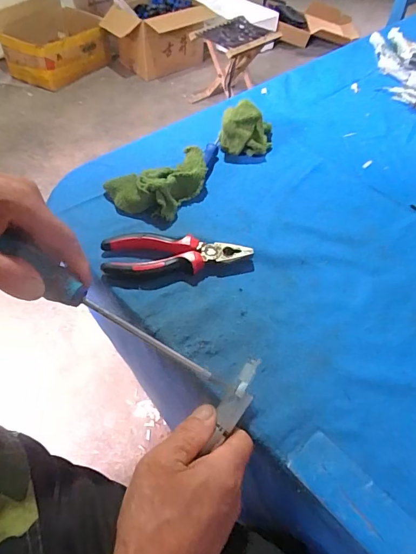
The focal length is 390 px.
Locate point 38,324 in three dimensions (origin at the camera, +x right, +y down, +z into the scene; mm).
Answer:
(-483, 136, 1108)

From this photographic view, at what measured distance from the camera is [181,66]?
2.06m

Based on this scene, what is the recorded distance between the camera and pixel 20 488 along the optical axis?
0.32m

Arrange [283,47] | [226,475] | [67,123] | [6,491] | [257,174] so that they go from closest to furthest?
[226,475] < [6,491] < [257,174] < [67,123] < [283,47]

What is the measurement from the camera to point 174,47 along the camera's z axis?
1.95 meters

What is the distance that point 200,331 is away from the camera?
37.5 cm

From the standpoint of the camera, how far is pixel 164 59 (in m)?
2.00

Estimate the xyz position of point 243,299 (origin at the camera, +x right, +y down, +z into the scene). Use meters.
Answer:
(0.037, 0.023, 0.405)

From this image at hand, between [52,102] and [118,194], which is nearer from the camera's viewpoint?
[118,194]

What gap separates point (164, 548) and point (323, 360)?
0.21 meters

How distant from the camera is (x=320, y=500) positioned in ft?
0.96

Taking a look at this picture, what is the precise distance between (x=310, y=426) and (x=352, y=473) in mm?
45

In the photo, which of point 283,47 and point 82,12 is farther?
point 283,47

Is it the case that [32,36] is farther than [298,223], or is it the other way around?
[32,36]

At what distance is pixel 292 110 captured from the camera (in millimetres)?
651

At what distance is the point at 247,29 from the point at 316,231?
1.62 metres

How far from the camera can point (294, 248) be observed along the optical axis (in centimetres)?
45.1

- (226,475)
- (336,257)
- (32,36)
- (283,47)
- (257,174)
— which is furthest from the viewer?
(283,47)

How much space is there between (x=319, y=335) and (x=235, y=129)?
309 millimetres

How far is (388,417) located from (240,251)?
8.30 inches

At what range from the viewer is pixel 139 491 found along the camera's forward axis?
0.831 ft

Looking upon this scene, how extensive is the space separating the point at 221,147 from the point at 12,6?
80.92 inches

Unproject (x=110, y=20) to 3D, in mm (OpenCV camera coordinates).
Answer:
(-466, -1228, 1858)
